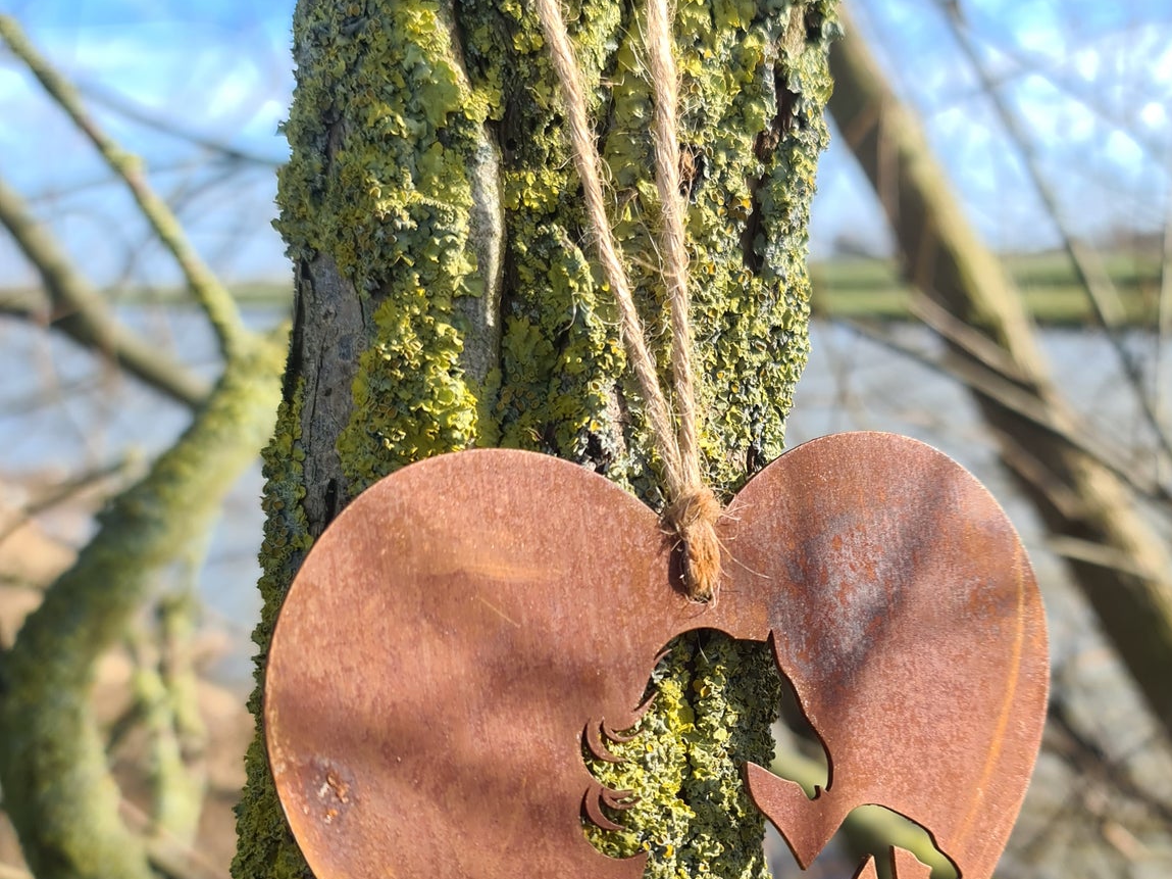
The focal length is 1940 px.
Q: Work out how far the rusty metal heart located at (566, 657) is from the camera's viewpoint.
A: 0.251 metres
